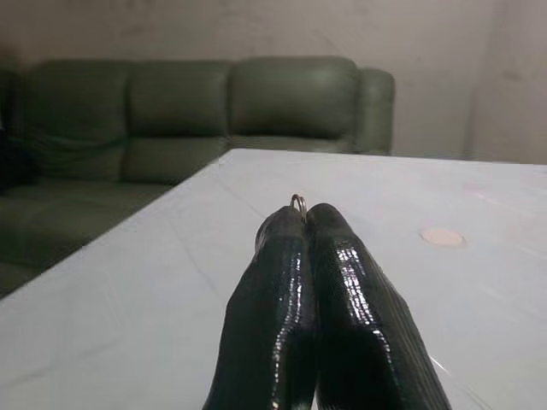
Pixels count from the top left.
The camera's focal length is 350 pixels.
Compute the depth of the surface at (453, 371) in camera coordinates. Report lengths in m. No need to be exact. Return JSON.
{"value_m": 0.22}
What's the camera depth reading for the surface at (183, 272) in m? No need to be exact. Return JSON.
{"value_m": 0.32}
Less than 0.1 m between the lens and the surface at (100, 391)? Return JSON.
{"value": false}
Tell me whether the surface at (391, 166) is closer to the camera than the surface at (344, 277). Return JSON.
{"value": false}
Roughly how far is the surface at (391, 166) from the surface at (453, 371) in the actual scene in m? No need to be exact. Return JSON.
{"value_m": 0.65}
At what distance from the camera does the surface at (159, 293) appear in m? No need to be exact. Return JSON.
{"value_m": 0.29}
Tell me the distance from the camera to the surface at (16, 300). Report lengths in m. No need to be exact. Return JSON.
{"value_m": 0.28}
